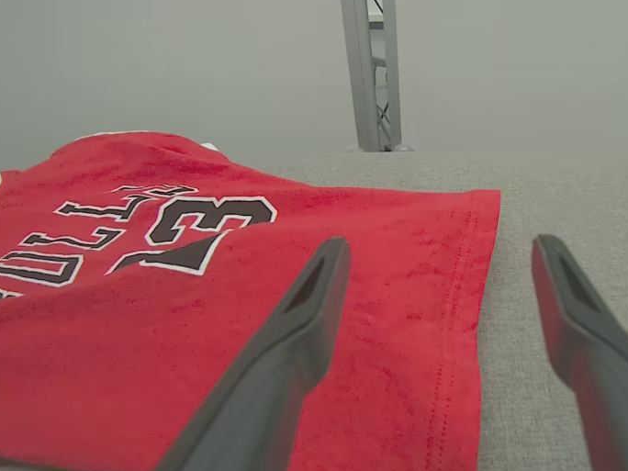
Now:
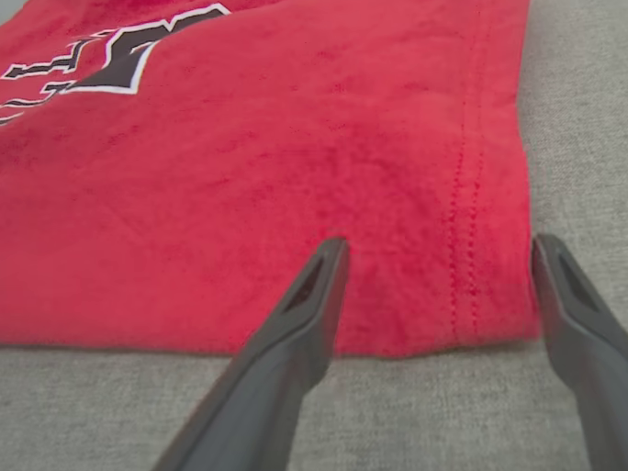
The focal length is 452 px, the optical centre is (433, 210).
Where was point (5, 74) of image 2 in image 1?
[58, 209]
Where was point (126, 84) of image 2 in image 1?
[195, 266]
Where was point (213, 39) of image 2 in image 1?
[267, 243]
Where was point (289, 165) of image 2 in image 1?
hidden
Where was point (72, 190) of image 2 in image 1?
[134, 342]
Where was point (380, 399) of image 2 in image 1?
out of view
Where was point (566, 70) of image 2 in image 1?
[512, 297]
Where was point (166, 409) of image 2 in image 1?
out of view
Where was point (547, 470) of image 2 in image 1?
out of view
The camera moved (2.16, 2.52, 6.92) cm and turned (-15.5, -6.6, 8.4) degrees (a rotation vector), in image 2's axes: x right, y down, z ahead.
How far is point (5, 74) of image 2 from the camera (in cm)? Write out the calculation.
In image 1: (58, 209)
Lens distortion: too large to triangulate
Estimated depth ~ 24.0 cm
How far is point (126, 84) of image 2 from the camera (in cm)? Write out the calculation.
In image 1: (195, 266)
Lens distortion: small
Corrected for the turn = (195, 266) rotated by (15.5, 6.6, -8.4) degrees = (260, 172)
Shift in x = 260 - 126 = 134 px
Pixels from centre = 260 - 433 = -173 px
Depth = (focal length * move right - pixels from centre * move ahead) / shift = (452 * 2.16 - (-173) * 6.92) / 134 = (976.32 - (-1197.16)) / 134 = 2173.48 / 134 = 16.2 cm
